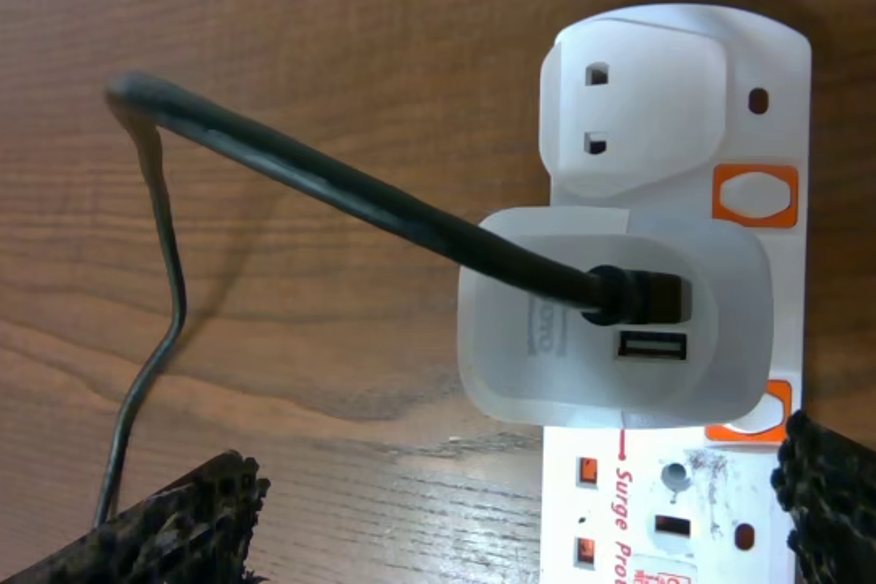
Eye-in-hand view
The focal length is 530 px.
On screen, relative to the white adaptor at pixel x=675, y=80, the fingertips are lower.
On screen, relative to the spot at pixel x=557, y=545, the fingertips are higher.
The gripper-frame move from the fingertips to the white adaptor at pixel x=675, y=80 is 45 millimetres right, 64 millimetres up and 70 millimetres forward.
